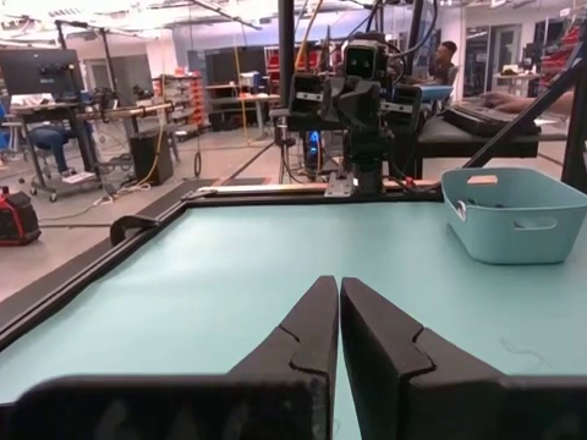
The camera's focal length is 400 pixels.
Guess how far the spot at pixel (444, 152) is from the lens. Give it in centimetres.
116.5 cm.
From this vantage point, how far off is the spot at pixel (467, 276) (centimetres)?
Its depth is about 49.8 cm.
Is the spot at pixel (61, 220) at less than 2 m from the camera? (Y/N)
N
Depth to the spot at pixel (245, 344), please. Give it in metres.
The depth is 0.399 m.
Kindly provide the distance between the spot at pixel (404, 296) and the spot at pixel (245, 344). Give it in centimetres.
Roughly 19.4 cm.
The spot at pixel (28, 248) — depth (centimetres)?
Roughly 320.5 cm.
